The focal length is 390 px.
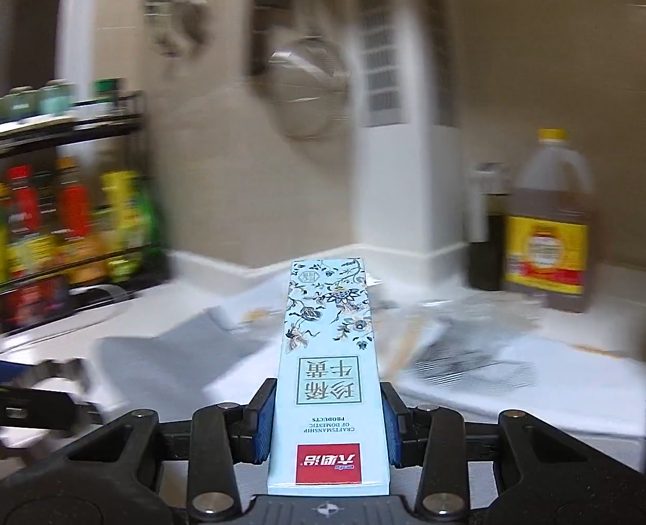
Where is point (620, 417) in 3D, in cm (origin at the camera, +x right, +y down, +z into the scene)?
(22.6, 11.1, 21.5)

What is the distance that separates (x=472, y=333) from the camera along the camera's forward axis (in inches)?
15.48

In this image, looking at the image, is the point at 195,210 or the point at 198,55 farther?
the point at 195,210

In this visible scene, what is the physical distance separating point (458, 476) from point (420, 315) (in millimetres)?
393

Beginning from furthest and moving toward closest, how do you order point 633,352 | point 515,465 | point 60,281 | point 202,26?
point 60,281 > point 202,26 > point 633,352 > point 515,465

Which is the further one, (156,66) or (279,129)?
(156,66)

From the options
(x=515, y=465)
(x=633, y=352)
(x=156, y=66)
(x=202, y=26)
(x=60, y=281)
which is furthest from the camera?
(x=156, y=66)

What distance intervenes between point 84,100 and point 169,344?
0.643 metres

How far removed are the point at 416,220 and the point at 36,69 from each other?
3.257ft

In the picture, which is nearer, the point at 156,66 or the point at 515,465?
the point at 515,465

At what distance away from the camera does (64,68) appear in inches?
29.96

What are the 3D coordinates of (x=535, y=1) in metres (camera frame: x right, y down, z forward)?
(0.356, -0.462, 0.489)

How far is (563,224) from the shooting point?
458mm

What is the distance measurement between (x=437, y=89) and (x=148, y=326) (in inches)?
23.15

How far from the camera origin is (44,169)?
2.343 feet

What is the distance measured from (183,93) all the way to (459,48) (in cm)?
50.6

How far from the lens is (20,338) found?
517mm

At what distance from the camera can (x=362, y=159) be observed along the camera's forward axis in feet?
2.173

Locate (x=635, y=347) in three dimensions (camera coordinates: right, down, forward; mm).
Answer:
(376, 92, 351)

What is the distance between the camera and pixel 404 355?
378 mm

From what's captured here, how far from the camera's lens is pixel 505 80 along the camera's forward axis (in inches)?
22.68

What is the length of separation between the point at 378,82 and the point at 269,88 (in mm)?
187

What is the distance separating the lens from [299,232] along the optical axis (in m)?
0.625
